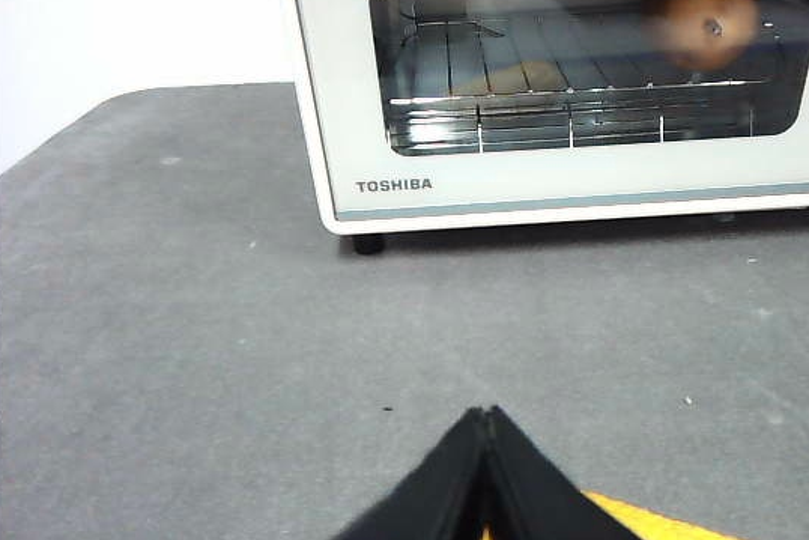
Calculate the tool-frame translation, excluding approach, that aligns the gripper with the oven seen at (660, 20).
8.7cm to the right, 7.8cm up
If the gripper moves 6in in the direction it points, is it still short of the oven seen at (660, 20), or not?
yes
